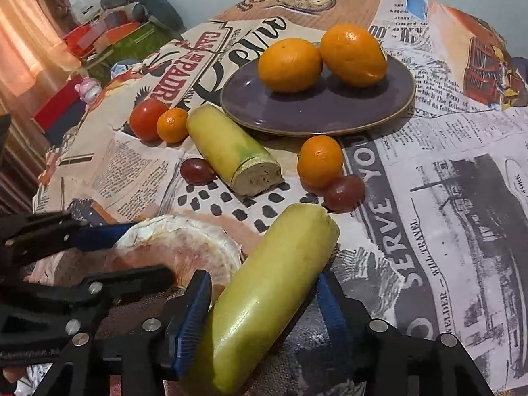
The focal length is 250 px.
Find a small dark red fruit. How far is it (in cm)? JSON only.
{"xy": [196, 170], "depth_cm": 18.8}
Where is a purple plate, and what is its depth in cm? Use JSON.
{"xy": [332, 108], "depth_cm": 20.2}
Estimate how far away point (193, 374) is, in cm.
8.6
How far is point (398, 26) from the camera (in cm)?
30.3
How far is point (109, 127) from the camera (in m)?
0.304
